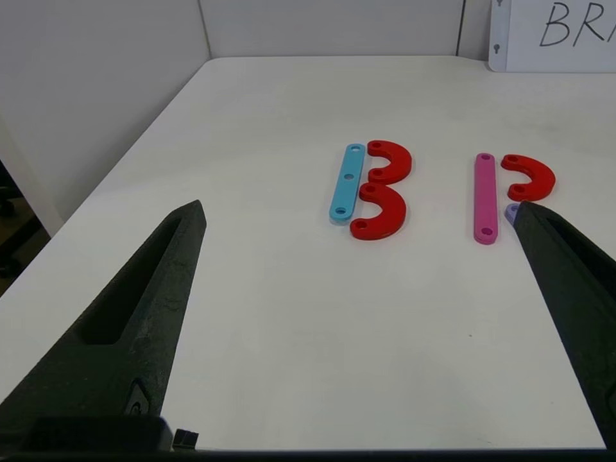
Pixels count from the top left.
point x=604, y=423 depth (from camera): 81 mm.
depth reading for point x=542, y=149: 418 mm.
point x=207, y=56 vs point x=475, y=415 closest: Point x=475, y=415.
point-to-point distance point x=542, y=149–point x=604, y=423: 404 mm.
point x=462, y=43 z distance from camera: 622 mm.
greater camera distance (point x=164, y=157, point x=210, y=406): Point x=164, y=157.
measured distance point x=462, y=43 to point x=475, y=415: 576 mm.
